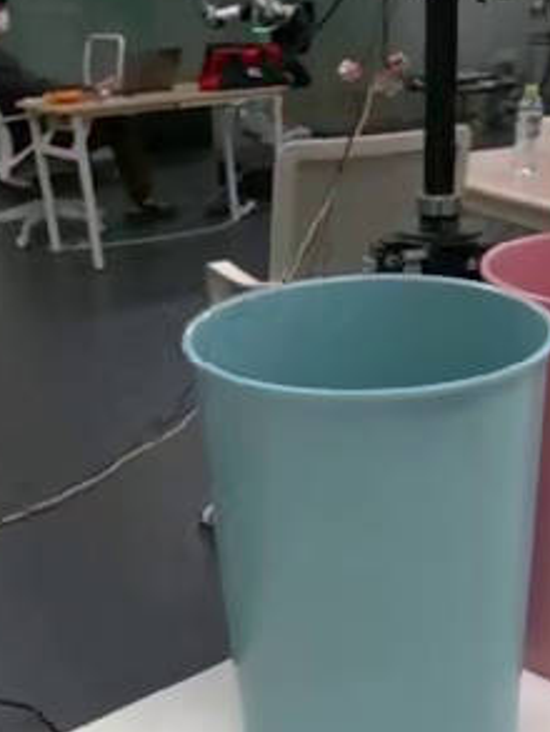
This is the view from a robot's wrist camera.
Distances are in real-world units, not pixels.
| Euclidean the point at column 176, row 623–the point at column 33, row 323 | 2.40 m. |
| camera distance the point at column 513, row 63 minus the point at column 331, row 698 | 6.31 m. |
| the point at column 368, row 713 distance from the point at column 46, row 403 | 2.98 m. |
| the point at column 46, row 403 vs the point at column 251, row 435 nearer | The point at column 251, row 435. |
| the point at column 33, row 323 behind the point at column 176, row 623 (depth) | 2.16 m. |
